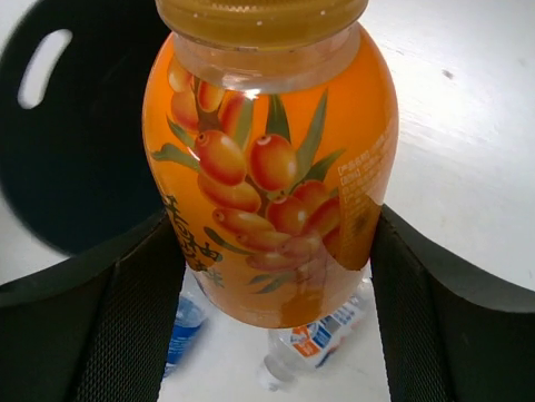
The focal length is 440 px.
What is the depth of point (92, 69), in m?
0.362
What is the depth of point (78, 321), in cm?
7.3
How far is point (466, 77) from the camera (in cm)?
45.7
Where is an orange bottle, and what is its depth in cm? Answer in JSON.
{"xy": [269, 115], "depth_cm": 8.4}
